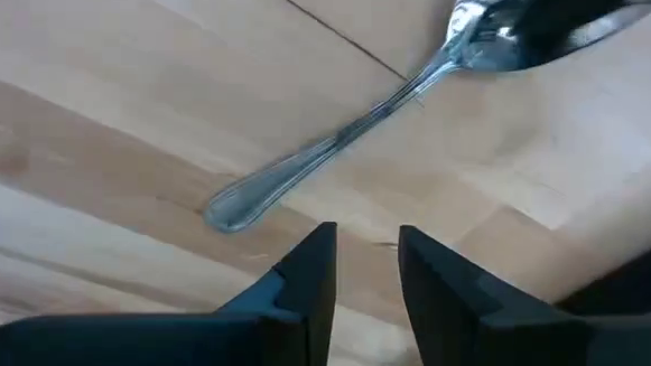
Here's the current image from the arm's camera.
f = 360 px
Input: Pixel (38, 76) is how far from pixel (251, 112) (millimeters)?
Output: 64 millimeters
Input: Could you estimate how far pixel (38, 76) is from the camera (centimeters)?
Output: 11 centimeters
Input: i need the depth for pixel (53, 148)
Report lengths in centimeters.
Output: 13 centimeters
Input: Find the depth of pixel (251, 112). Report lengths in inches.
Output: 5 inches
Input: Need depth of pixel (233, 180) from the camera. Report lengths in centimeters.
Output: 14 centimeters
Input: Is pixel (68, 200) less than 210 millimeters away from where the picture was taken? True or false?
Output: true
